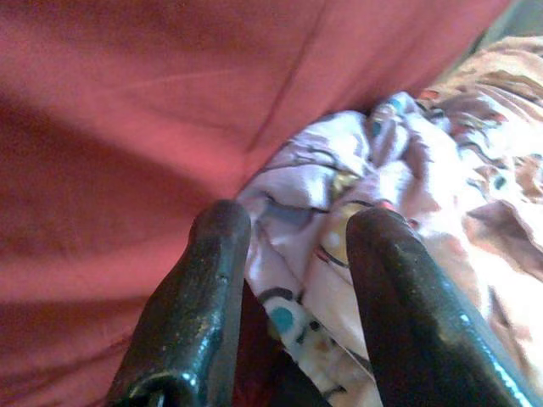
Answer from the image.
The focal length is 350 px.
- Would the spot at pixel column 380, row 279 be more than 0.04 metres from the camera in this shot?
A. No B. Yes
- B. Yes
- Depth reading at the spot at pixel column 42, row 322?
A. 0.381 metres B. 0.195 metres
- B. 0.195 metres
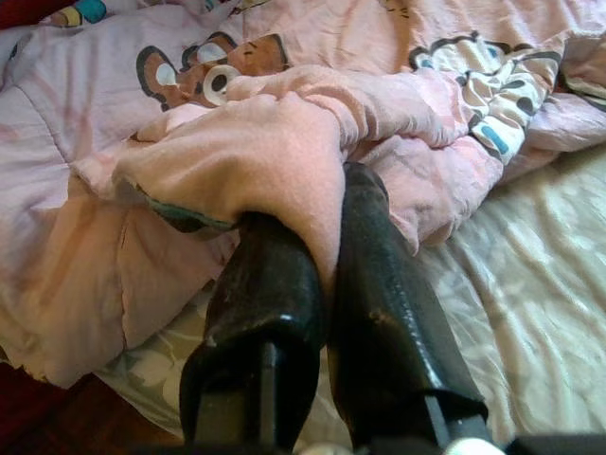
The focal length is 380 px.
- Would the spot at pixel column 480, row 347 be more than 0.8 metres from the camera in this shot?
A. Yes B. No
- B. No
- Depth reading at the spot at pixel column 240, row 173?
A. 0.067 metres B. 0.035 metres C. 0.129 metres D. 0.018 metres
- A. 0.067 metres
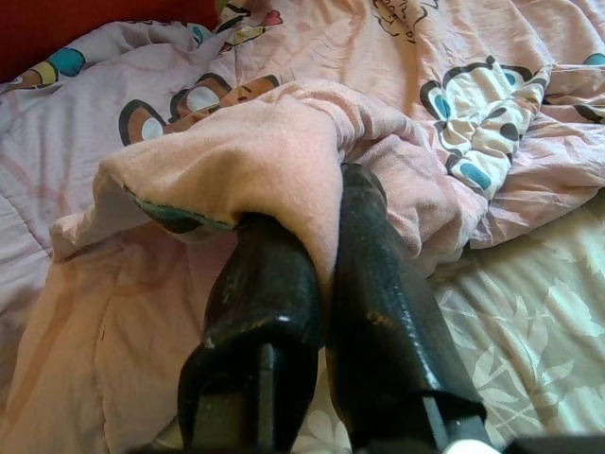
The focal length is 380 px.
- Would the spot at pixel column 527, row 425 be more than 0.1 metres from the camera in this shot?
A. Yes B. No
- A. Yes
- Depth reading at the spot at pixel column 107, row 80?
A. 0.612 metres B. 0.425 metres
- B. 0.425 metres
